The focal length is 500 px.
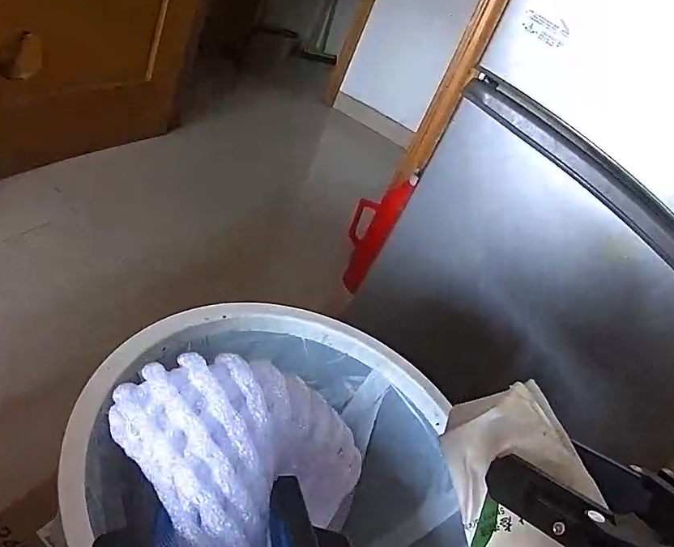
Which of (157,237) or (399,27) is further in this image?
(399,27)

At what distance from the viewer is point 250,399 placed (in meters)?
0.123

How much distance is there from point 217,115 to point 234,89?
38.8 cm

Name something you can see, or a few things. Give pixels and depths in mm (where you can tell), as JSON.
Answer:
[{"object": "white foam fruit net", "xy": [223, 452]}, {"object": "white trash bin", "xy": [102, 379]}, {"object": "paper bag", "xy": [508, 434], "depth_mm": 174}]

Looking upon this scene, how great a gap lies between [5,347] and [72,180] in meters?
0.573

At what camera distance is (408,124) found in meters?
2.350

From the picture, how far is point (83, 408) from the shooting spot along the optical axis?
0.207 metres

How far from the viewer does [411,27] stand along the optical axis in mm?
2134

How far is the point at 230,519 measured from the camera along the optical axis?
9.2cm

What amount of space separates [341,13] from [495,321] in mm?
3391

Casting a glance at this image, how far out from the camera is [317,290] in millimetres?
1183

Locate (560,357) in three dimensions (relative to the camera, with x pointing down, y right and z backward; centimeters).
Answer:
(8.6, 26.8, -54.4)

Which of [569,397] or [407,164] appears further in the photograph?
[407,164]

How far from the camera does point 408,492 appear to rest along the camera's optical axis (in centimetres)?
31.5

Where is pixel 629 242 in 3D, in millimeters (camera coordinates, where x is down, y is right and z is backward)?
(-47, 317, -468)

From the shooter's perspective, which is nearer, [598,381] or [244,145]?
[598,381]

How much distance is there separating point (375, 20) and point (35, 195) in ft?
5.919

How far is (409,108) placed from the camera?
91.25 inches
